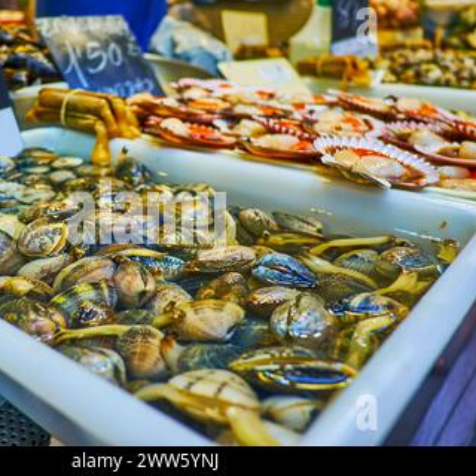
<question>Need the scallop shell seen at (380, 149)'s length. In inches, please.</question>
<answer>approx. 3.9in</answer>
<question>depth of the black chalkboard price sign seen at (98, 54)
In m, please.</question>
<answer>approx. 0.888m</answer>
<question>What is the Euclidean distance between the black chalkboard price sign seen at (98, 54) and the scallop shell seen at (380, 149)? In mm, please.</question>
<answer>approx. 357mm</answer>
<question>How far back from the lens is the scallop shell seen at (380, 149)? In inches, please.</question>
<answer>approx. 25.6in</answer>
